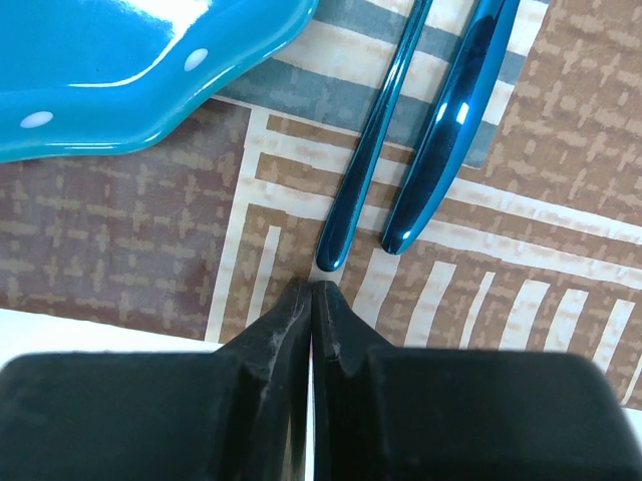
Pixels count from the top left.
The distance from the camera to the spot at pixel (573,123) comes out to 13.8 centimeters.
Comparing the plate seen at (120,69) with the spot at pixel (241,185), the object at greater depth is the spot at pixel (241,185).
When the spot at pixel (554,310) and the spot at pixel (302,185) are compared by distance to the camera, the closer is the spot at pixel (302,185).
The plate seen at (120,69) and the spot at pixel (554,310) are 18.4 centimeters apart.
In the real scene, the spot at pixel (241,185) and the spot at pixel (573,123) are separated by 11.9 centimeters, point to point.
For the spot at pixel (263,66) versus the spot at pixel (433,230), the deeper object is the spot at pixel (433,230).
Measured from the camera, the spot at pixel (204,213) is 13.5 centimeters away.
